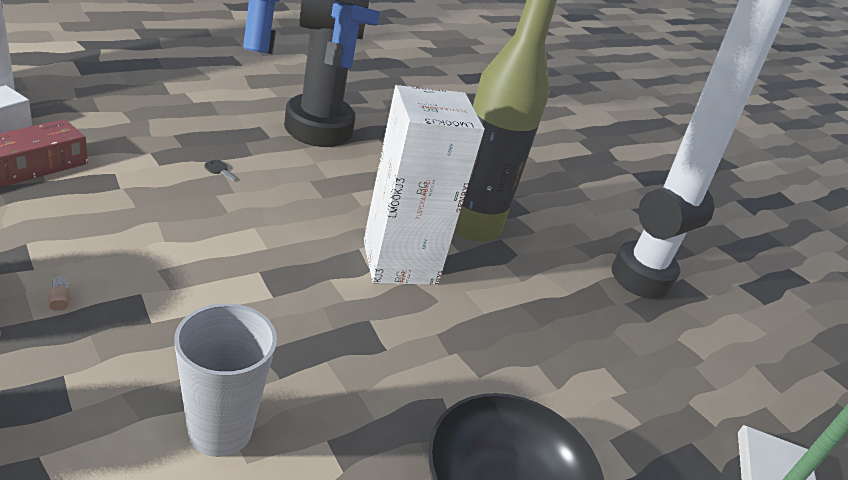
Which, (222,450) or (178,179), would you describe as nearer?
(222,450)

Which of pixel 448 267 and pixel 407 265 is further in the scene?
pixel 448 267

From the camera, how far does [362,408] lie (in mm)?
604

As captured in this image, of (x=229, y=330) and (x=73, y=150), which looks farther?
(x=73, y=150)

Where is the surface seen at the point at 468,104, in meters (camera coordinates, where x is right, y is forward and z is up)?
(0.043, 0.676, 0.130)

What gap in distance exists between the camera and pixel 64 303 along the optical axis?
0.614 m

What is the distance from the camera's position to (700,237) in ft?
3.131

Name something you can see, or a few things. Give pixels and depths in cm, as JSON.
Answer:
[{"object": "box", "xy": [420, 184], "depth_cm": 66.8}, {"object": "plug", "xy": [59, 294], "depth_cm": 61.5}]

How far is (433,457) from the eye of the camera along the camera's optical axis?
546mm

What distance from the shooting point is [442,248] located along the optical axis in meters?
0.724

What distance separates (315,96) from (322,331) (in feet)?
1.194

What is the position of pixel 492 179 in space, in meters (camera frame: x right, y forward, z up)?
(0.076, 0.785, 0.067)

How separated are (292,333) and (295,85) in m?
0.516

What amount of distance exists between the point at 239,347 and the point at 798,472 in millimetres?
472

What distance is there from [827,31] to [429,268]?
6.097 ft

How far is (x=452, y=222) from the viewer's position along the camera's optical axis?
2.314 feet

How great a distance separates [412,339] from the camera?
2.240 feet

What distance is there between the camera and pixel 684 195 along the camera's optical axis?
2.463ft
